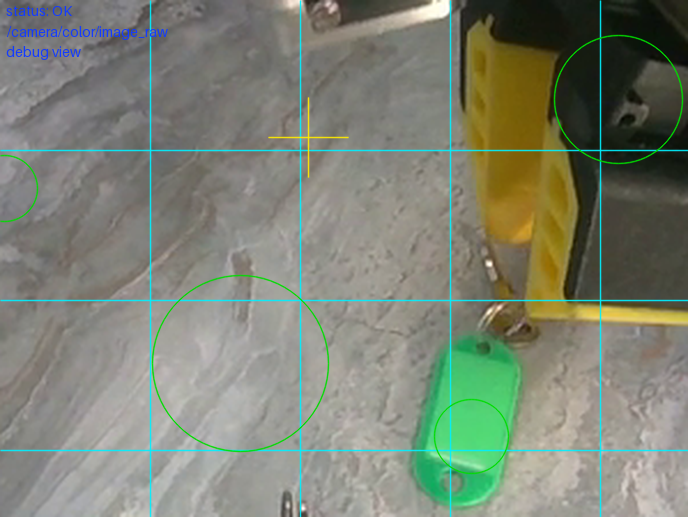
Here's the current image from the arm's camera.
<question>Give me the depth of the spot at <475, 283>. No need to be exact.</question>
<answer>Roughly 26 cm</answer>
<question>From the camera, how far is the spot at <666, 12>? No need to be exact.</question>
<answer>Roughly 16 cm</answer>
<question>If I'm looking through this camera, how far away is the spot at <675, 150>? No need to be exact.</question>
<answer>Roughly 18 cm</answer>
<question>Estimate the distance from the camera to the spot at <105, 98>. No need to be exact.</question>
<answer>Roughly 30 cm</answer>
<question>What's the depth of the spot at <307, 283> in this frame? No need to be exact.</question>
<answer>Roughly 26 cm</answer>
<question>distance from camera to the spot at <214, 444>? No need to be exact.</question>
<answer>Roughly 23 cm</answer>
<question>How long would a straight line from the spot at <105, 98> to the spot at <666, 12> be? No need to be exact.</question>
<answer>Roughly 19 cm</answer>
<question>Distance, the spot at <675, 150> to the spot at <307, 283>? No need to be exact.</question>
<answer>Roughly 11 cm</answer>
